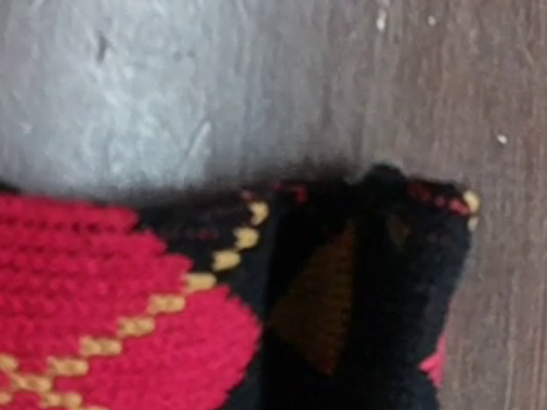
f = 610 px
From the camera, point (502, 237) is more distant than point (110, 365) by 66 mm.
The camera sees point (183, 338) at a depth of 65 mm.
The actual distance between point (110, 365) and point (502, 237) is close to 93 mm.
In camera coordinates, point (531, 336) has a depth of 141 mm.
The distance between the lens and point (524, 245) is 133 mm.
